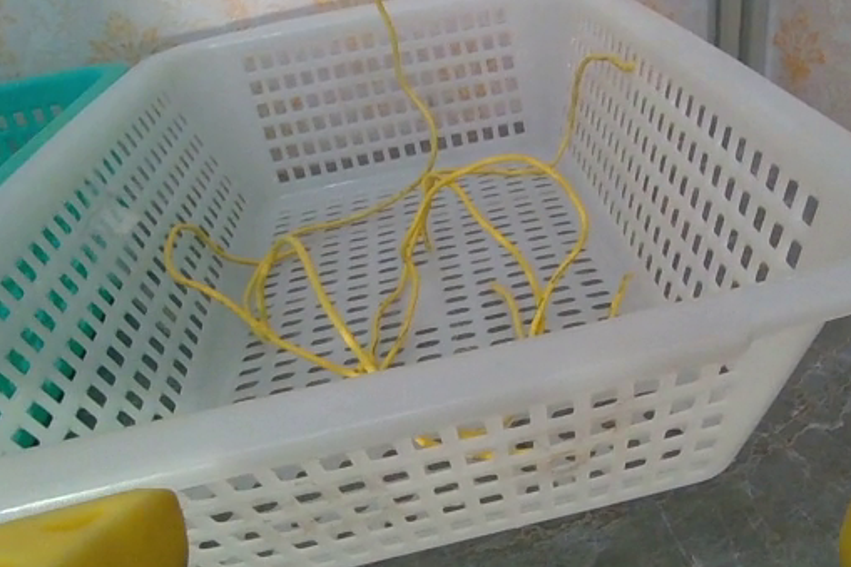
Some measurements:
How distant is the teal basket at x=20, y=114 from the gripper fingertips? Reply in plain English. Measured at the fingertips, my distance to the teal basket at x=20, y=114 is 417 millimetres.
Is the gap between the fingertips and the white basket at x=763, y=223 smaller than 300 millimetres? yes
